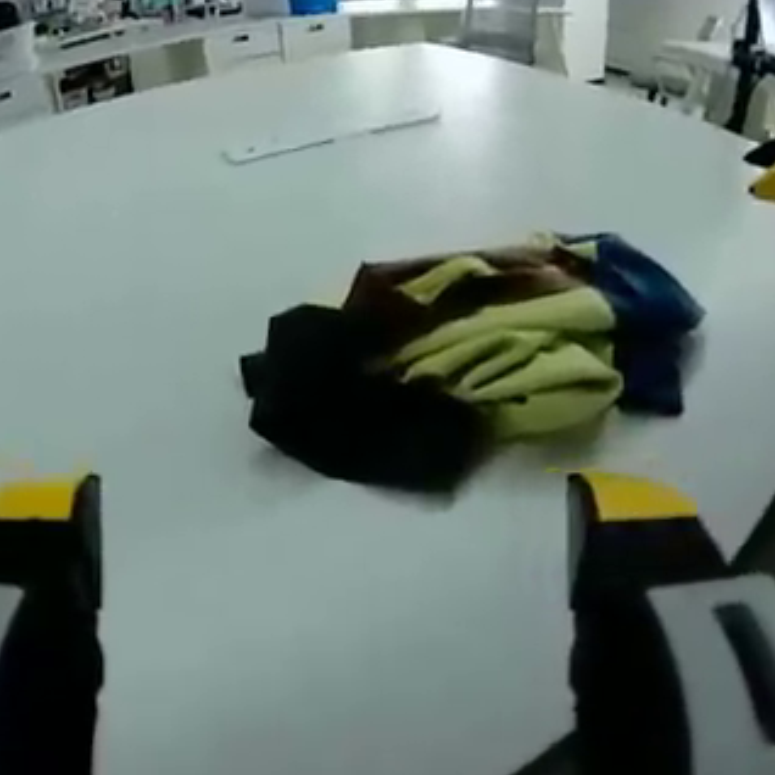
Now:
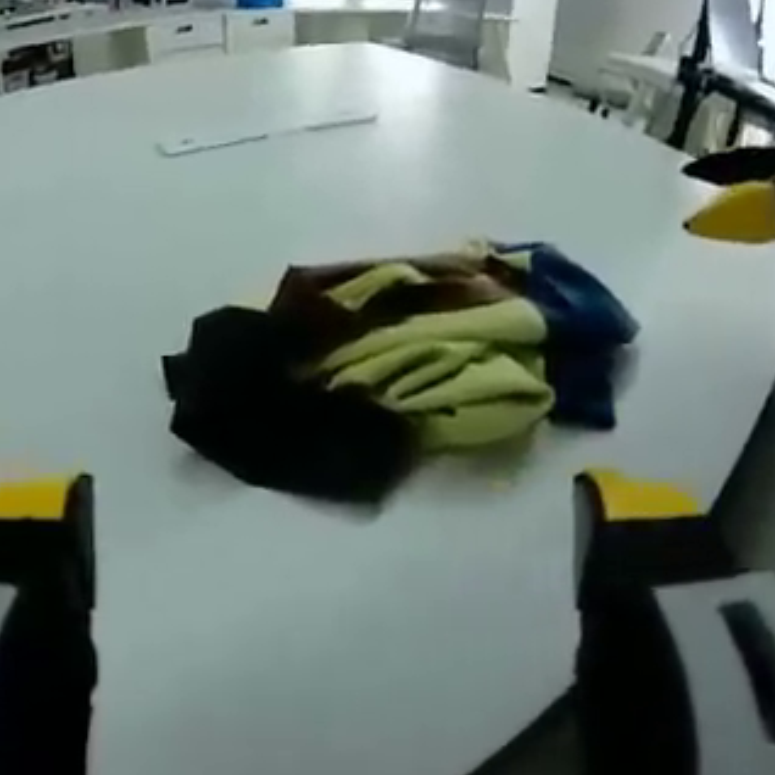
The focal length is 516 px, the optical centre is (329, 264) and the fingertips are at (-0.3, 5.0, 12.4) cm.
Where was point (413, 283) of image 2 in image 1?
[482, 276]
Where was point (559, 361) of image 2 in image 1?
[627, 349]
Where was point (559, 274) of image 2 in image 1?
[625, 263]
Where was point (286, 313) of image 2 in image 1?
[359, 309]
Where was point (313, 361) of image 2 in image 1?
[387, 355]
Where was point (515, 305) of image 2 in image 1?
[582, 294]
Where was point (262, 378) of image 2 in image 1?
[337, 374]
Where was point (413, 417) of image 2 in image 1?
[484, 407]
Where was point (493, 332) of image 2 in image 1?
[562, 321]
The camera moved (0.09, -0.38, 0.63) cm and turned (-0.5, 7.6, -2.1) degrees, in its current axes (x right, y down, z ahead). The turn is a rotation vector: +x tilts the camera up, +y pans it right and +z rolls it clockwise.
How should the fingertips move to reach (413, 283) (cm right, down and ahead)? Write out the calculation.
Same point in image 1: (482, 276)
Lens distortion: small
Corrected for the turn = (482, 276) rotated by (0.5, -7.6, 2.1) degrees = (410, 275)
Parallax in y = 275 - 283 = -8 px, too small to triangulate
Depth: about 24.7 cm
Right of the camera = (x - centre x) * depth / focal length = (413 - 329) * 24.7 / 516 = 4.0 cm
Down from the camera = (y - centre y) * depth / focal length = (283 - 264) * 24.7 / 516 = 0.9 cm
From the fingertips = (right, down, depth) - fingertips = (4.0, 0.9, 24.7) - (-0.3, 5.0, 12.4) = (4.3, -4.1, 12.3) cm
If I closed now, would that point be between the fingertips? no
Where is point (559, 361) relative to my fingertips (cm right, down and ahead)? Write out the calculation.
Same point in image 1: (627, 349)
Lens distortion: too large to triangulate
Depth: about 26.1 cm
Right of the camera: about 12.7 cm
Down from the camera: about 5.4 cm
From the fingertips = (right, down, depth) - fingertips = (12.7, 5.4, 26.1) - (-0.3, 5.0, 12.4) = (13.0, 0.4, 13.7) cm
If I closed now, would that point be between the fingertips? no
